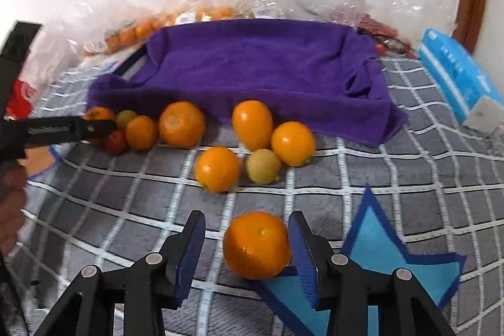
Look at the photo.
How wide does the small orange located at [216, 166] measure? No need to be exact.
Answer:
around 3 centimetres
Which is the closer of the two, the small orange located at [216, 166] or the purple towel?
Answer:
the small orange
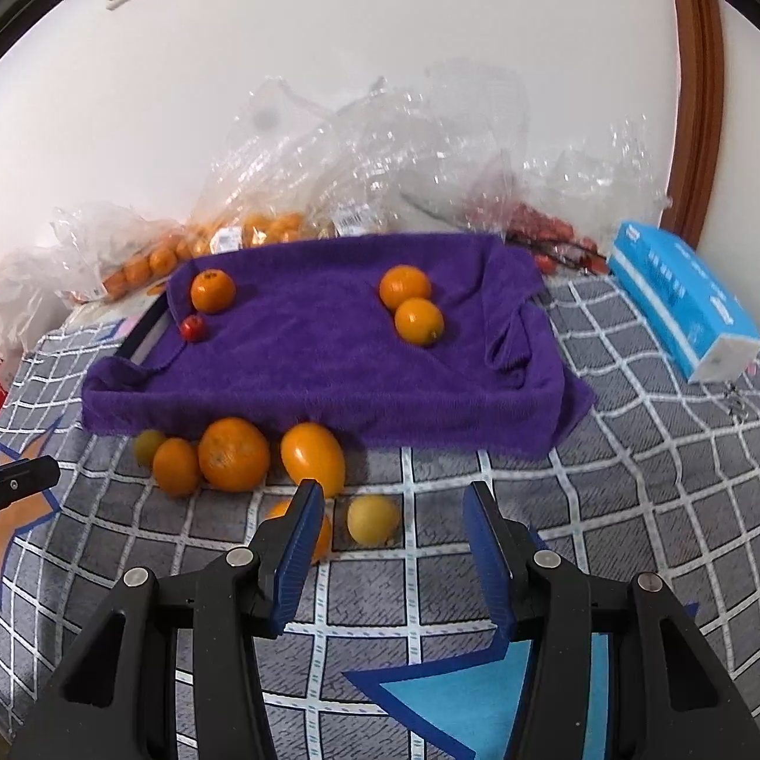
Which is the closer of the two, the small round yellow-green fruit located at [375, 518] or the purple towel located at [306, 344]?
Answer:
the small round yellow-green fruit
